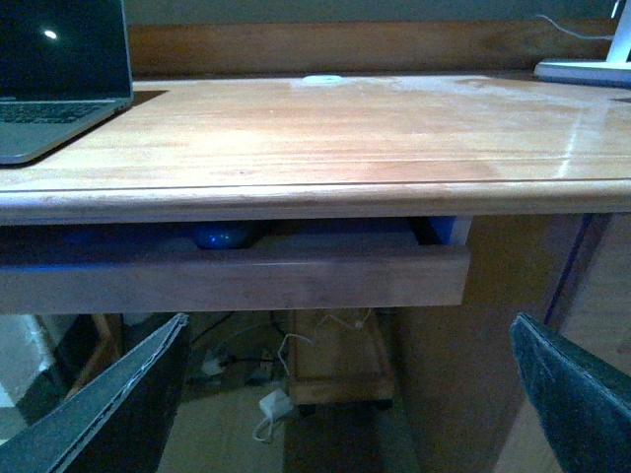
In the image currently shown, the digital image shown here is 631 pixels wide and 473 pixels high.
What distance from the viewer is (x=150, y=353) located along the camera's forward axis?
0.082 m

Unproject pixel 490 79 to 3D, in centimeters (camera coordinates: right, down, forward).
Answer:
(29.1, -27.1, 65.1)

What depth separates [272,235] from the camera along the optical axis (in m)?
0.327

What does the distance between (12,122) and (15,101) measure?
13.5cm

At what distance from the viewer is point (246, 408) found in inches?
46.65

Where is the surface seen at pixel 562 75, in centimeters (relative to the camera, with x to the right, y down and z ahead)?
(39.8, -26.8, 62.8)

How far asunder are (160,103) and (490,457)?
0.608m

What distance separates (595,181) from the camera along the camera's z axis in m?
0.273

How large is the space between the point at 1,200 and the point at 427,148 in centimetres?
32.0

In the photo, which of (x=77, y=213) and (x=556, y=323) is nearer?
(x=77, y=213)

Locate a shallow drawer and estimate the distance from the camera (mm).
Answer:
(238, 281), 308 mm

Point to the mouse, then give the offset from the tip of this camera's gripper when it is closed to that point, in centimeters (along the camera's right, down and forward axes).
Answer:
(225, 236), offset (-7.7, -2.6, 20.0)

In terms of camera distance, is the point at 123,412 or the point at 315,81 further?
the point at 315,81

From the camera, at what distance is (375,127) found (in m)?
0.401

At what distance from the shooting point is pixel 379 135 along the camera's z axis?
375 millimetres

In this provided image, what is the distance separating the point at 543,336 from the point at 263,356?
132.1 centimetres

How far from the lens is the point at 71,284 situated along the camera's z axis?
303mm

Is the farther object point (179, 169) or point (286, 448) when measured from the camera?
point (286, 448)

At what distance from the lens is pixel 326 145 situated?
0.346 metres
